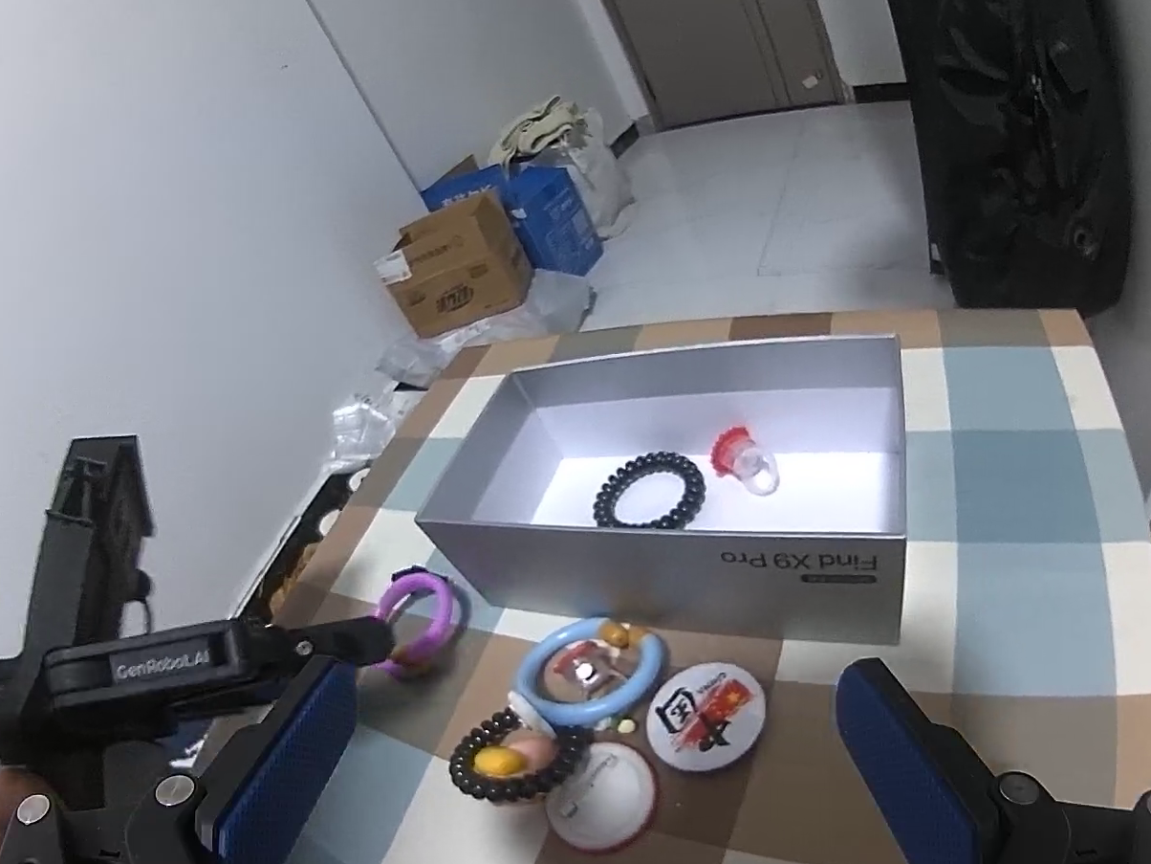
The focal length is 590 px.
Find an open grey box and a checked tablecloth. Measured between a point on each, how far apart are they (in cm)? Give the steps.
Open grey box: at (662, 565), depth ~ 19.0 cm
Checked tablecloth: at (1015, 594), depth ~ 17.2 cm
Difference in the image plane ~ 13.1 cm
Depth difference = 19.0 - 17.2 = 1.8 cm
Total distance = sqrt(difference in the image plane**2 + depth difference**2) = sqrt(13.1**2 + 1.8**2) = 13.2 cm
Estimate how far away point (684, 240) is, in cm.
139.3
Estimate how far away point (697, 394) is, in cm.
25.5
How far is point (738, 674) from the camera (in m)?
0.196
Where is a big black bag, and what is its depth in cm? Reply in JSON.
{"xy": [1015, 77], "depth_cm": 24.4}
